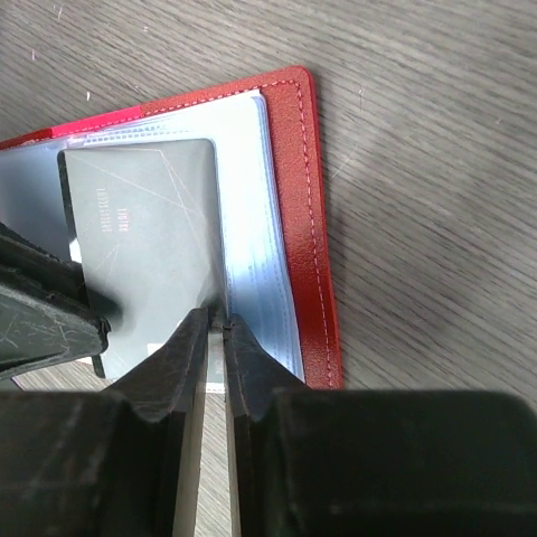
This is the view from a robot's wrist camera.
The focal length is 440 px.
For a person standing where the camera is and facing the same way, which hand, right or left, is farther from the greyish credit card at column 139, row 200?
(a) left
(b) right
(b) right

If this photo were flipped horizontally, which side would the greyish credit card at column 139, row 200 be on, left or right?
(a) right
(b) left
(a) right

